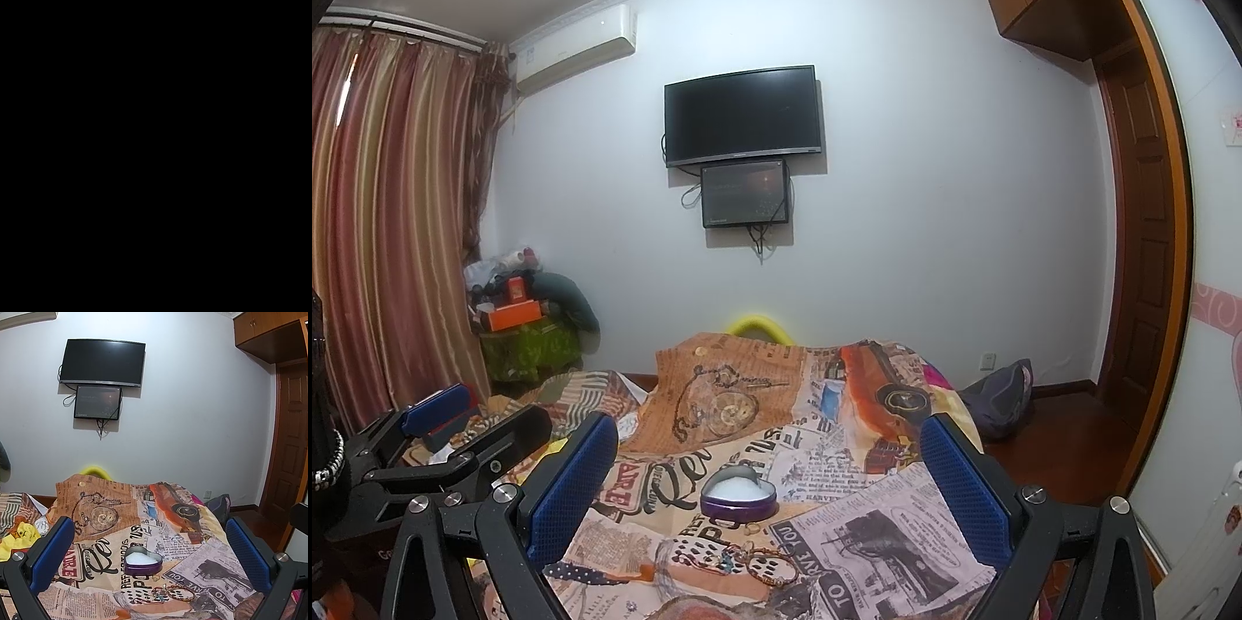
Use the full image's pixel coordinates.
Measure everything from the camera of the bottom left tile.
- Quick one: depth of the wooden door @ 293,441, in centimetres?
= 158.5
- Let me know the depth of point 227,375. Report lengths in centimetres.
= 168.6
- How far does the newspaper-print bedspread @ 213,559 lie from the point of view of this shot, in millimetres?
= 445
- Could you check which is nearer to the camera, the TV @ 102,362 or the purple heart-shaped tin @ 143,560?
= purple heart-shaped tin
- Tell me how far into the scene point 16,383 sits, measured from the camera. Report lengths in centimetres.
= 119.9
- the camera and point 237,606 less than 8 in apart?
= no
